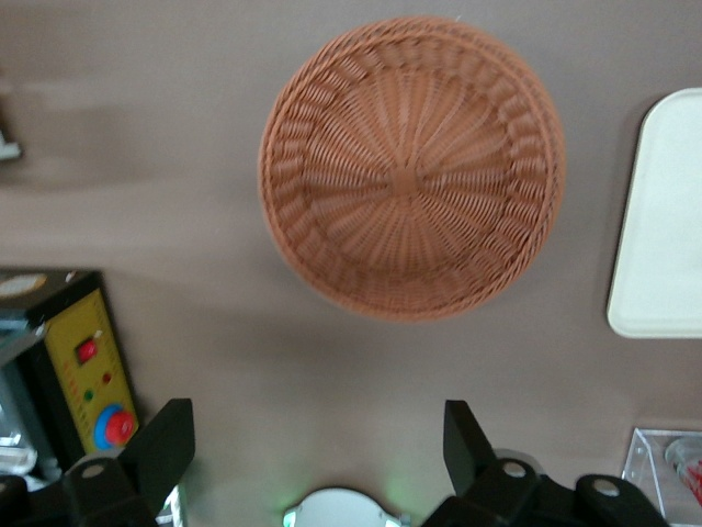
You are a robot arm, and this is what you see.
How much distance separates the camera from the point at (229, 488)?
Approx. 0.689 m

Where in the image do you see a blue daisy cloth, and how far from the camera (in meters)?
This photo doesn't show any blue daisy cloth.

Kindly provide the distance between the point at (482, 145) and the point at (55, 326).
Approx. 0.508 m

